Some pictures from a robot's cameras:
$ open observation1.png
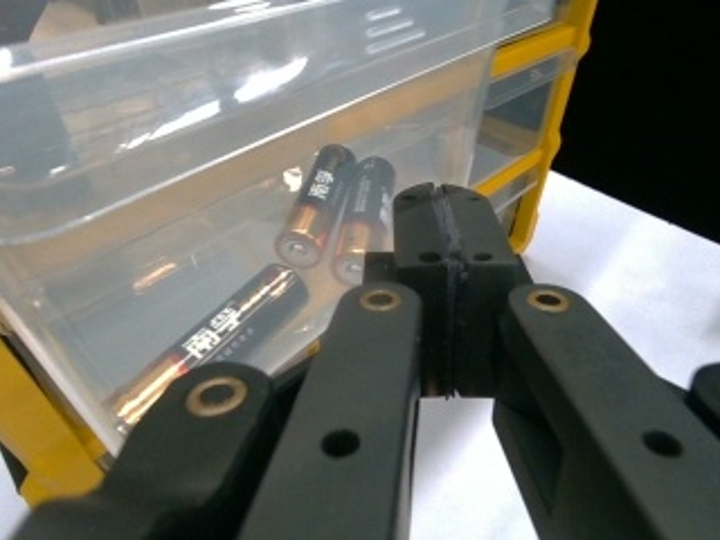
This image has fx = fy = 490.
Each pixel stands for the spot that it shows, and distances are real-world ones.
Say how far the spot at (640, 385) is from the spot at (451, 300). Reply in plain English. The real-world distance between the spot at (640, 385) and the spot at (451, 300) is approximately 4.0 cm.
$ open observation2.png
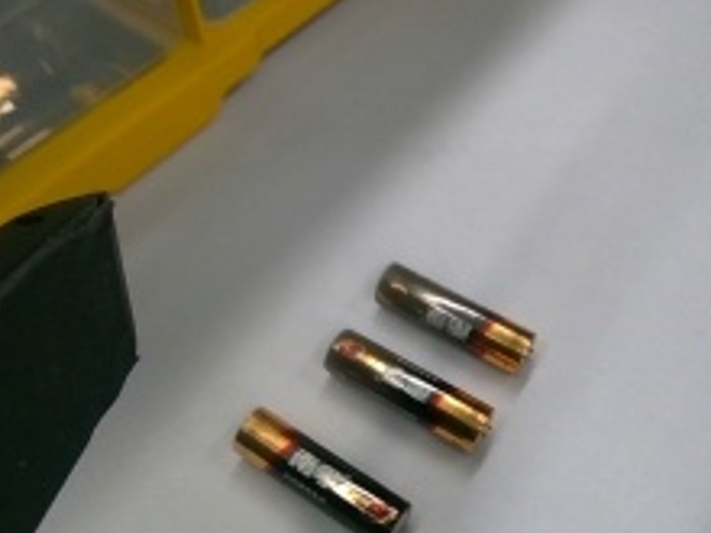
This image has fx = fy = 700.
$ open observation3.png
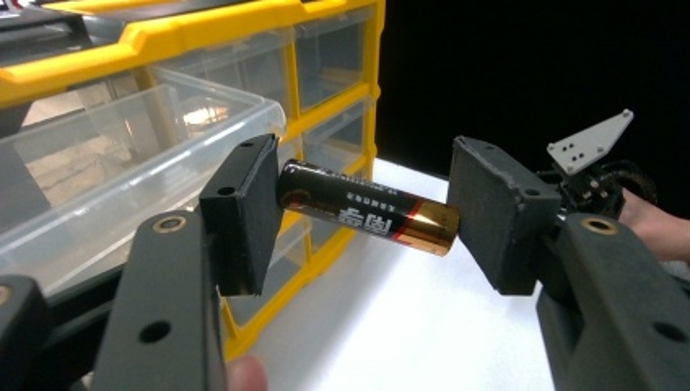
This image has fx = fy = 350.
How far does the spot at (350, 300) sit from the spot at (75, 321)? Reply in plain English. The spot at (75, 321) and the spot at (350, 300) sit about 37.5 cm from each other.
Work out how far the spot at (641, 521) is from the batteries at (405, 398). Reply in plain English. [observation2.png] Measured point to point, the spot at (641, 521) and the batteries at (405, 398) are 7.0 cm apart.
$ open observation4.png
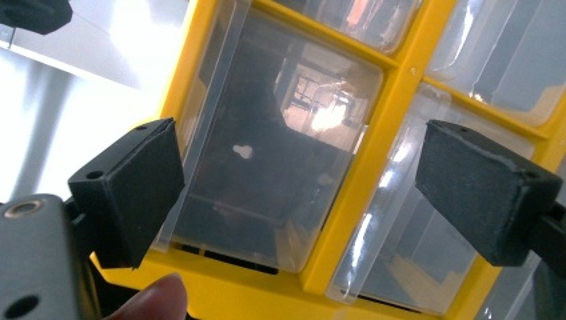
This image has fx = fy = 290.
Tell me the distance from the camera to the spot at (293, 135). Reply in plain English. Looking through the camera, the spot at (293, 135) is about 13.6 cm away.
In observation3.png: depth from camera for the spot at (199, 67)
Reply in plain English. The spot at (199, 67) lies at roughly 21.5 cm from the camera.
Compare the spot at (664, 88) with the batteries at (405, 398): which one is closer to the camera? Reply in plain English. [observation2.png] Of the spot at (664, 88) and the batteries at (405, 398), the one in front from the camera's view is the batteries at (405, 398).
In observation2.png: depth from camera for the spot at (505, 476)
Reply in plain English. The camera is separated from the spot at (505, 476) by 18.7 cm.
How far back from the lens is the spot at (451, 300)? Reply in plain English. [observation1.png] From where the picture was taken, the spot at (451, 300) is about 9.3 cm away.
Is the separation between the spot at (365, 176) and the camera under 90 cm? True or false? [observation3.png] true
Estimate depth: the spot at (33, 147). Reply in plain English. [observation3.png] The photo places the spot at (33, 147) at a depth of 16.1 cm.
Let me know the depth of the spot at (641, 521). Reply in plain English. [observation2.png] The scene depth at the spot at (641, 521) is 17.8 cm.
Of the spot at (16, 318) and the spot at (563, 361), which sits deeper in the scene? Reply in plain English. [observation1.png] Of the spot at (16, 318) and the spot at (563, 361), the camera is farther from the spot at (16, 318).
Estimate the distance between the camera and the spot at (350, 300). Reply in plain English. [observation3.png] The range from the camera to the spot at (350, 300) is 42.2 cm.
